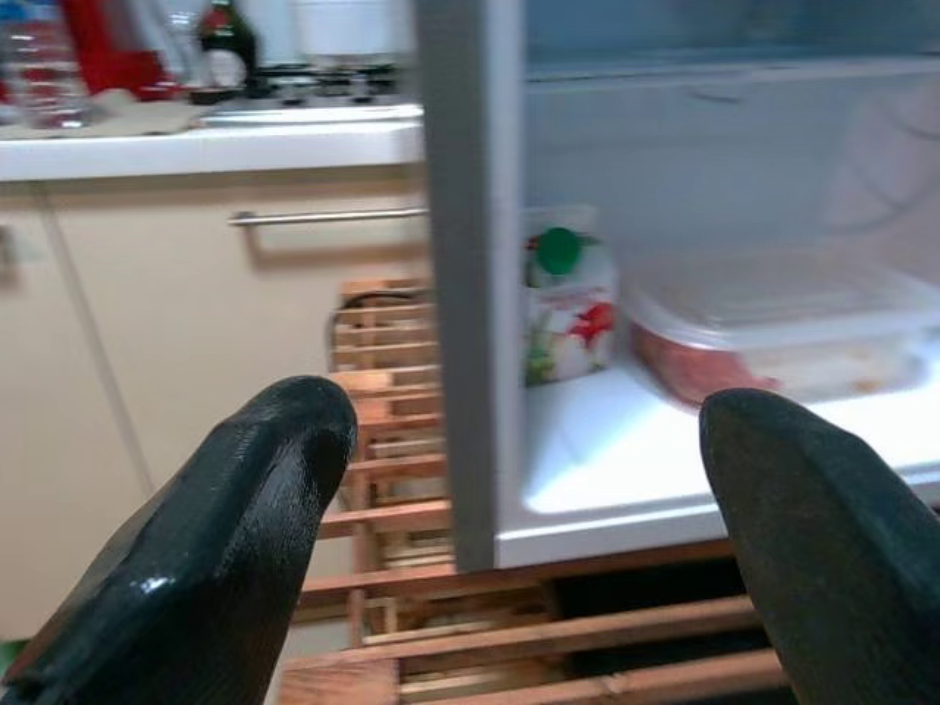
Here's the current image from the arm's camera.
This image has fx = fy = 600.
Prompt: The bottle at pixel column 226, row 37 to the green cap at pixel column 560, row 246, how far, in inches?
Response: It's about 32.3 inches.

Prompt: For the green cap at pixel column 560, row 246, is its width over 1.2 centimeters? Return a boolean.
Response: true

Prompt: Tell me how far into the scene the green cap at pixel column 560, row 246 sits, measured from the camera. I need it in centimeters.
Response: Depth: 36.2 centimeters.

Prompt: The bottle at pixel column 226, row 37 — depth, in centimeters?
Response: Depth: 91.6 centimeters.

